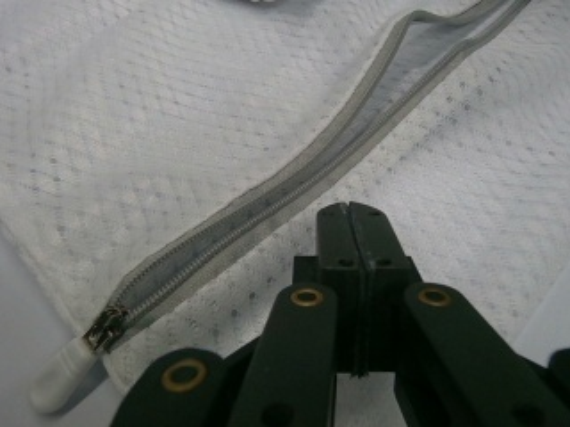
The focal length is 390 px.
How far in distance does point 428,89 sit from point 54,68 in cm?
14.8

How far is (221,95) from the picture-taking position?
5.85 inches

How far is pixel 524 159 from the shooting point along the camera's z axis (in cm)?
13.7

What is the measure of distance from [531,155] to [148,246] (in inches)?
5.32

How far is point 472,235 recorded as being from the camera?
12.6 centimetres

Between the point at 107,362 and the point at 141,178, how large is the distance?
6.2 cm

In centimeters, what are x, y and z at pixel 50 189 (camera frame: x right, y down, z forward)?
(-7.6, -0.8, 12.9)

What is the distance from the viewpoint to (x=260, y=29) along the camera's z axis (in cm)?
16.6

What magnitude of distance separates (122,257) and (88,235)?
25 millimetres

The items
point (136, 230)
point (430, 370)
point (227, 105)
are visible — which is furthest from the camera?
point (227, 105)

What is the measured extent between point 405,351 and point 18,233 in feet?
0.387

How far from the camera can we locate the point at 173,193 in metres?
0.128

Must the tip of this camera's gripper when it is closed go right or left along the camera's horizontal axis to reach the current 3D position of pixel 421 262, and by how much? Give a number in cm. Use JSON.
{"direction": "right", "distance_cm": 2.8}

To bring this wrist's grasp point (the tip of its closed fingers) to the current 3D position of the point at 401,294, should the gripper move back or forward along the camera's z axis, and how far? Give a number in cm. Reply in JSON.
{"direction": "back", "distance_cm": 3.7}

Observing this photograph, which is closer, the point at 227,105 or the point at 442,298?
the point at 442,298

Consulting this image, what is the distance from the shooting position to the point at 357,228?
0.299 ft

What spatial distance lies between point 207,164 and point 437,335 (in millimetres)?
98

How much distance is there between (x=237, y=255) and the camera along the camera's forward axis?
0.099 m

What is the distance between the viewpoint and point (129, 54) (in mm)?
160

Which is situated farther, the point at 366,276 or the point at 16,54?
the point at 16,54

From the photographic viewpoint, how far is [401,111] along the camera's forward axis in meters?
0.145

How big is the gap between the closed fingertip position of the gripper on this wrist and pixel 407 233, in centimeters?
2.5

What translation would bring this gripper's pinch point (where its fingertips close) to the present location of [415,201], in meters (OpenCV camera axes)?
(0.027, -0.011, 0.011)

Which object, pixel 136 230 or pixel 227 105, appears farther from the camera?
pixel 227 105

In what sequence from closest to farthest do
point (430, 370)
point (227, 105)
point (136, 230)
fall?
point (430, 370) < point (136, 230) < point (227, 105)

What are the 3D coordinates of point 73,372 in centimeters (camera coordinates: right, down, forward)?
(-5.4, 4.1, 10.1)

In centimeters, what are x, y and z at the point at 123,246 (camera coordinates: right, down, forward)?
(-4.6, 0.9, 11.3)
